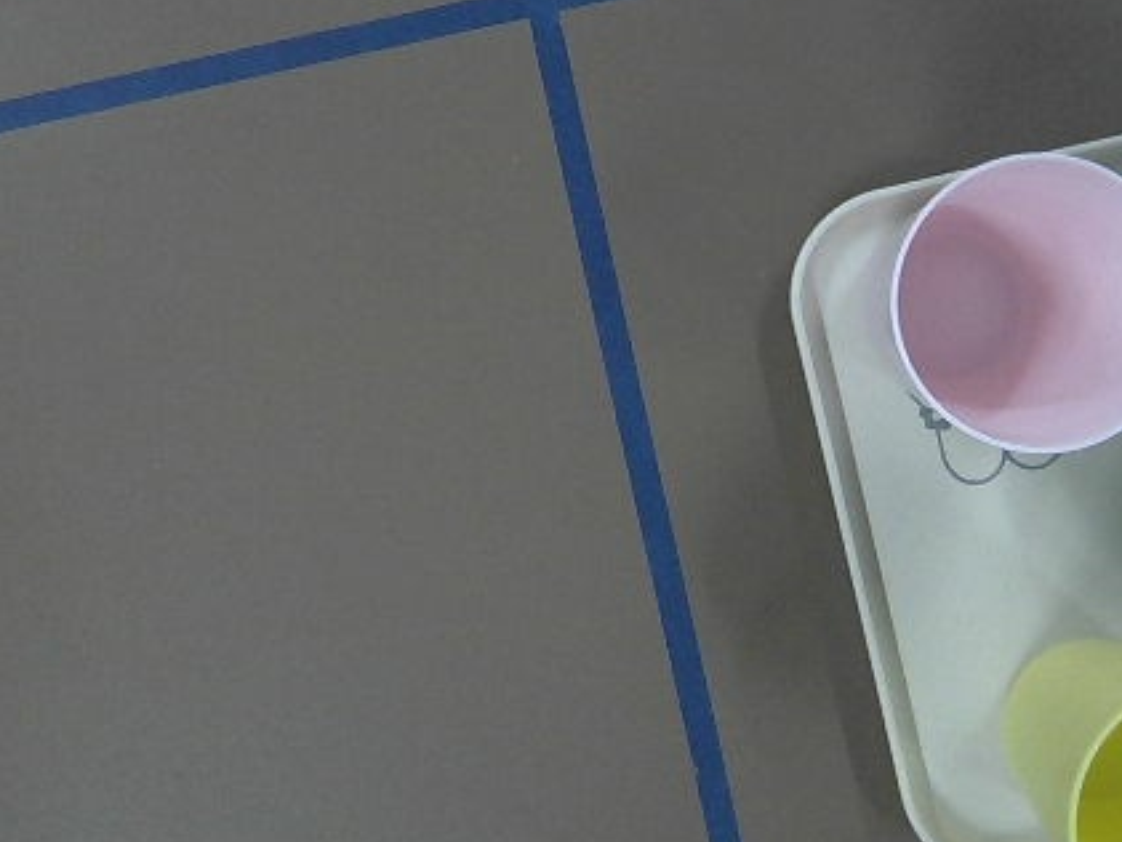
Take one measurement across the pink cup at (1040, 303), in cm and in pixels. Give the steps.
Actual size: about 8.2 cm
Edge pixels: (1040, 155), (1040, 451)
Size in the image = 451 - 155 = 296 px
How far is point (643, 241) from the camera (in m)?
0.40
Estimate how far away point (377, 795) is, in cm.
39.6
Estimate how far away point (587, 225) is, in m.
0.40
